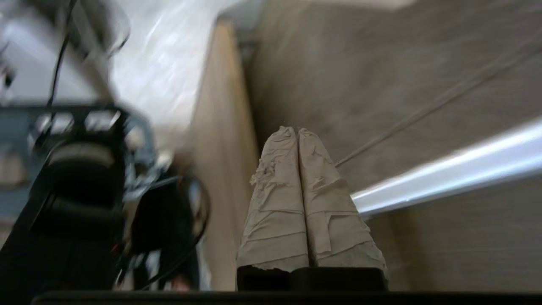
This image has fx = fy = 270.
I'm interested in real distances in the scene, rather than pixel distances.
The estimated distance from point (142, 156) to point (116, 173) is 72 millimeters.
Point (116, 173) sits 300 millimeters from the camera.
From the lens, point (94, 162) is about 290 millimeters away.
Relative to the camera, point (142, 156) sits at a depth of 370 millimeters.
